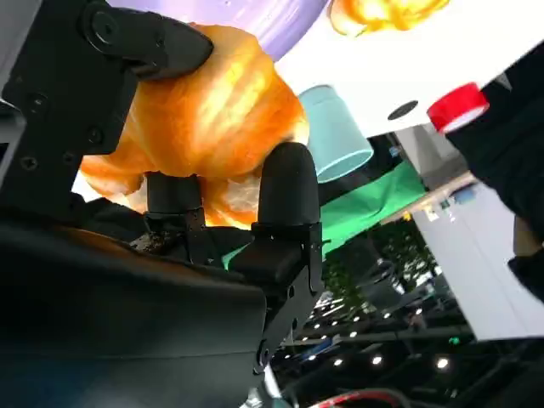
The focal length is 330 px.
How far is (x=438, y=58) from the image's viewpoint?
1.453 ft

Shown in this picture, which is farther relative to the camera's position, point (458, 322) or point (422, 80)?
point (458, 322)

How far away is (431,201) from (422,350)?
7.378 ft

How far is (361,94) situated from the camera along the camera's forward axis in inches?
18.02

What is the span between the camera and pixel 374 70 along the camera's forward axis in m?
0.408

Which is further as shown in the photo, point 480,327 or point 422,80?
point 480,327

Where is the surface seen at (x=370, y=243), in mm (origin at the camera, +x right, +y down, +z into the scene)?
(693, 256, 2364)

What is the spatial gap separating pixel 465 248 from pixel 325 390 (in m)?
2.413

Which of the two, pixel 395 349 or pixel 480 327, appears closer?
pixel 480 327

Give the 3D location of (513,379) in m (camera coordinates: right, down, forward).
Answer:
(1.765, 1.262, 2.413)

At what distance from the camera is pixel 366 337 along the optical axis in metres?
3.890

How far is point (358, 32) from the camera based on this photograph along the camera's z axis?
0.908 feet

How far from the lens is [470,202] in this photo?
7.344 ft

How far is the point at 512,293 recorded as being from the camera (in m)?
2.183

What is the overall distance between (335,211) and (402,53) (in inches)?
24.55

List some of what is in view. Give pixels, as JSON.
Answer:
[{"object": "bread", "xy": [204, 110]}]

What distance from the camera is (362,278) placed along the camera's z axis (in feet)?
7.573

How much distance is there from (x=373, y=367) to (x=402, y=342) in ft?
1.424
